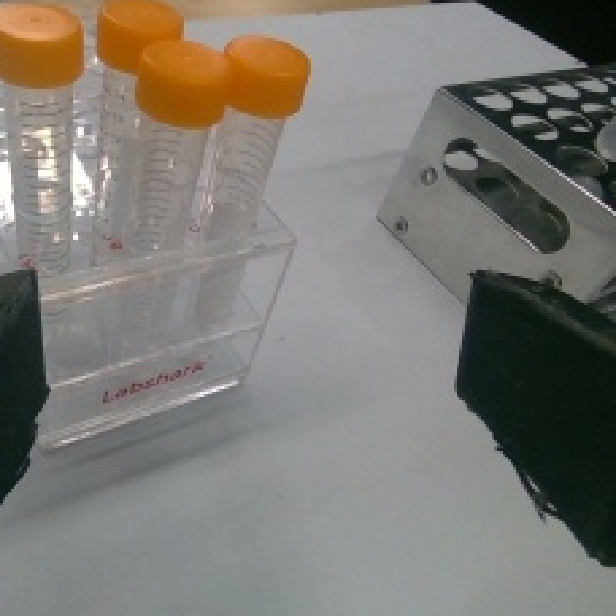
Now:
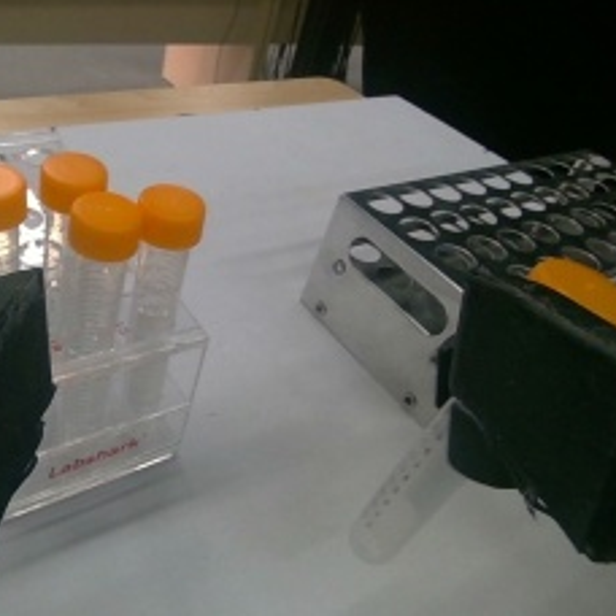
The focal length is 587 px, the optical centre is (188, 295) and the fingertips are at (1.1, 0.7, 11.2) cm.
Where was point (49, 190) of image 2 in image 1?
[110, 42]
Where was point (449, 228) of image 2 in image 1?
[570, 127]
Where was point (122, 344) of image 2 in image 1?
[193, 243]
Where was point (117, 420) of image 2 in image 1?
[181, 337]
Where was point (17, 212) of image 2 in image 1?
[72, 63]
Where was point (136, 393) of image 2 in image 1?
[205, 305]
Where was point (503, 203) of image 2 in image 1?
out of view
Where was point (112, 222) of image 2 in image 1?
[193, 73]
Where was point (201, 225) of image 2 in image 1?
[303, 87]
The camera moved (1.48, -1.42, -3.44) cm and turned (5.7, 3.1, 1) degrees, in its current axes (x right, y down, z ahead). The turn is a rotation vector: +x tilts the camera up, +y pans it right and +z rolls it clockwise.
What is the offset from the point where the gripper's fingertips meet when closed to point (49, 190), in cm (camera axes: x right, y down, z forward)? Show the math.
Same point in image 1: (110, 42)
Lens distortion: small
Without the rotation = (110, 42) rotated by (-5.7, -3.1, -1) degrees = (77, 108)
Parallax in y = 108 - 190 = -82 px
Pixels from centre = 108 - 295 = -187 px
Depth = (focal length * move down - pixels from centre * move ahead) / parallax = (587 * (-1.42) - (-187) * (-3.44)) / (-82) = (-833.54 - 643.28) / (-82) = -1476.82 / (-82) = 18.0 cm
Right of the camera = (x - centre x) * depth / focal length = (49 - 188) * 18.0 / 587 = -4.3 cm
Down from the camera = (y - centre y) * depth / focal length = (190 - 295) * 18.0 / 587 = -3.2 cm
From the fingertips = (right, down, depth) - fingertips = (-4.3, -3.2, 18.0) - (1.1, 0.7, 11.2) = (-5.4, -3.9, 6.8) cm
Between the fingers? no
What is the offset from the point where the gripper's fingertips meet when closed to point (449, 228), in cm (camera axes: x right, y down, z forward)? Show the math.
Same point in image 1: (570, 127)
Lens distortion: small
Without the rotation = (570, 127) rotated by (-5.7, -3.1, -1) degrees = (516, 187)
Parallax in x = 516 - 449 = 67 px
Pixels from centre = 516 - 188 = 328 px
Depth = (focal length * move right - pixels from centre * move ahead) / parallax = (587 * 1.48 - 328 * (-3.44)) / 67 = (868.76 - (-1128.32)) / 67 = 1997.08 / 67 = 29.8 cm
Right of the camera = (x - centre x) * depth / focal length = (449 - 188) * 29.8 / 587 = 13.3 cm
Down from the camera = (y - centre y) * depth / focal length = (228 - 295) * 29.8 / 587 = -3.4 cm
From the fingertips = (right, down, depth) - fingertips = (13.3, -3.4, 29.8) - (1.1, 0.7, 11.2) = (12.2, -4.1, 18.6) cm
Between the fingers? no
